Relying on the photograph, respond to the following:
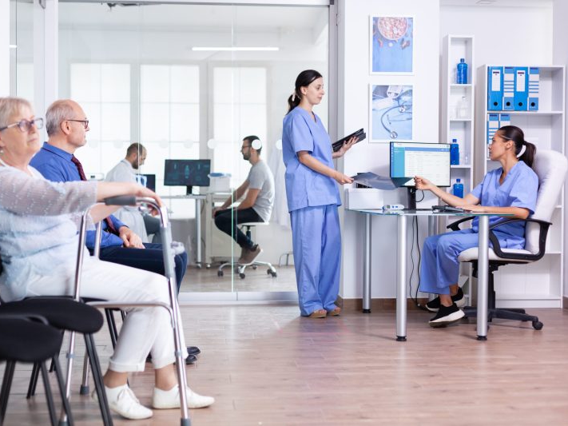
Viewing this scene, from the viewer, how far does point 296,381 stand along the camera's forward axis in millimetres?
3031

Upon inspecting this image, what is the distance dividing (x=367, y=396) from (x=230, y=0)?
3.44 metres

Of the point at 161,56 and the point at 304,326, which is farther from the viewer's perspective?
the point at 161,56

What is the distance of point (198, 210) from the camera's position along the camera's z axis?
534 cm

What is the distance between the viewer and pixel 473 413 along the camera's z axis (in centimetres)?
261

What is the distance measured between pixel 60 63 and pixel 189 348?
8.93ft

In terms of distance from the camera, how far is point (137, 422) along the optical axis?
2.47 metres

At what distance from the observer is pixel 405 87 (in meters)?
4.99

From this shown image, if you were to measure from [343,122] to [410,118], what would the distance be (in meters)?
0.47

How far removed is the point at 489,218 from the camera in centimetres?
422

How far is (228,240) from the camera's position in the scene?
5.38m

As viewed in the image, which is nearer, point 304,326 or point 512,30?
point 304,326

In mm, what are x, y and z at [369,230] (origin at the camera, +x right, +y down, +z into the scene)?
(589, 121, 4860)

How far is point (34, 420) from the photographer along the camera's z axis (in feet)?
8.10

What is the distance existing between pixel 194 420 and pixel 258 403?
306 mm

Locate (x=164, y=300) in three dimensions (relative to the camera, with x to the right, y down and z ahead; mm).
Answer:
(-414, 301, 2424)

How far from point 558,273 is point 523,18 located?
2125mm

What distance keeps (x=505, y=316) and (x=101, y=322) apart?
3069 mm

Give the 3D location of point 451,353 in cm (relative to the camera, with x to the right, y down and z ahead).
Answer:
(86, 72, 361)

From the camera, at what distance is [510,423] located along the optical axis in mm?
2511
